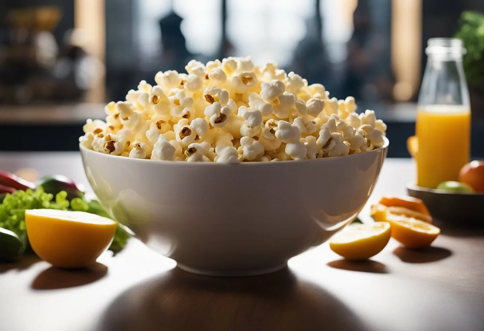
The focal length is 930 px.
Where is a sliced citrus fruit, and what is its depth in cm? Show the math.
Position in the image: (69, 236)
Edge pixels: (27, 231), (110, 241)
Apparent size = √((110 - 27)² + (241 - 231)²) = 84 px
Real size ≈ 7.6 cm
Distance = focal length · real size / apparent size = 930 · 7.6 / 84 = 84.1 cm
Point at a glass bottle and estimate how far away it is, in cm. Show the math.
Position in the image: (443, 114)
Edge pixels: (434, 187), (447, 39)
Apparent size = √((447 - 434)² + (187 - 39)²) = 149 px
Real size ≈ 18.7 cm
Distance = focal length · real size / apparent size = 930 · 18.7 / 149 = 116.7 cm
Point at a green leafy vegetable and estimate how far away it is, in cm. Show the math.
Position in the image: (101, 212)
Edge pixels: (74, 198), (125, 244)
Apparent size = √((125 - 74)² + (244 - 198)²) = 69 px
Real size ≈ 7.0 cm
Distance = focal length · real size / apparent size = 930 · 7.0 / 69 = 94.3 cm
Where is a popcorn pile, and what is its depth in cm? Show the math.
Position in the image: (232, 117)
Edge pixels: (89, 120), (384, 125)
Apparent size = √((384 - 89)² + (125 - 120)²) = 295 px
Real size ≈ 25.7 cm
Distance = focal length · real size / apparent size = 930 · 25.7 / 295 = 81.0 cm
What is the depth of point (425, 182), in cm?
115.8
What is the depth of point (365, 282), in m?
0.819
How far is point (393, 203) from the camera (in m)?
0.997
